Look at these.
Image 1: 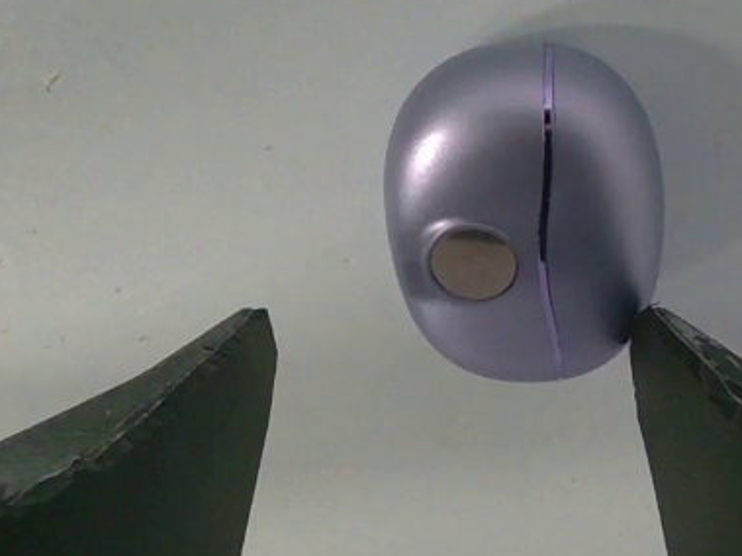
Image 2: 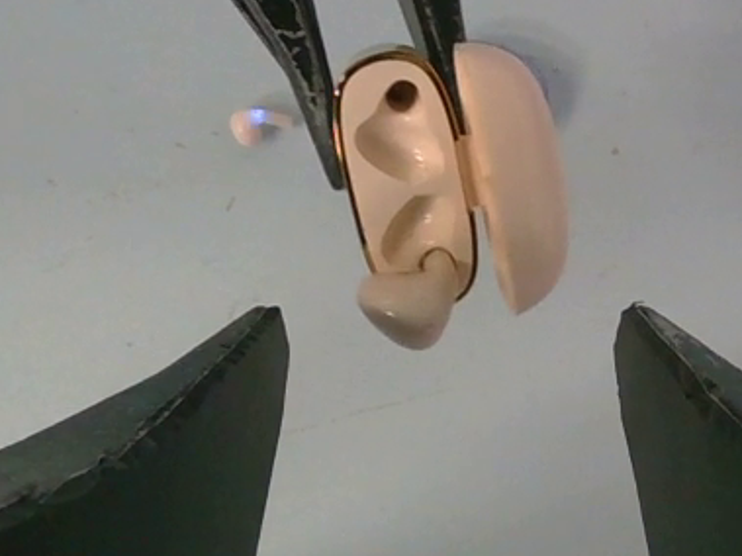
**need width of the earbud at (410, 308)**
It measures about 16 mm.

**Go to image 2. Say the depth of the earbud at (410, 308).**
That's 154 mm.

